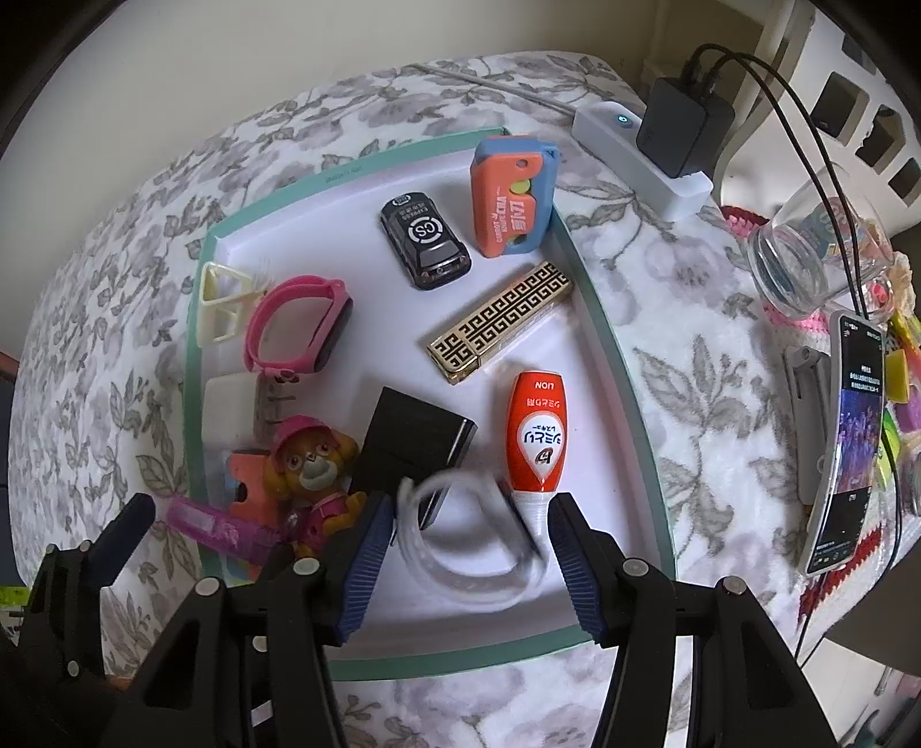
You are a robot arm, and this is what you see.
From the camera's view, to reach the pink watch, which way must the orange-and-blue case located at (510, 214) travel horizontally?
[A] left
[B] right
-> [A]
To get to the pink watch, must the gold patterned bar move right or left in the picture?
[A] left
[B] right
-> [A]
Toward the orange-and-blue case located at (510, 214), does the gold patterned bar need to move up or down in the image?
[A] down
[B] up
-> [B]
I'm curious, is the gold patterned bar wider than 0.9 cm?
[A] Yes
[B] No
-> [A]
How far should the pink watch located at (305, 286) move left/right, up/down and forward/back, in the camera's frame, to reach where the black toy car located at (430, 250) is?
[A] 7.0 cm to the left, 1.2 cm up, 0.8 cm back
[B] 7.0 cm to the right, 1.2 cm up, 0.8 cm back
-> [B]
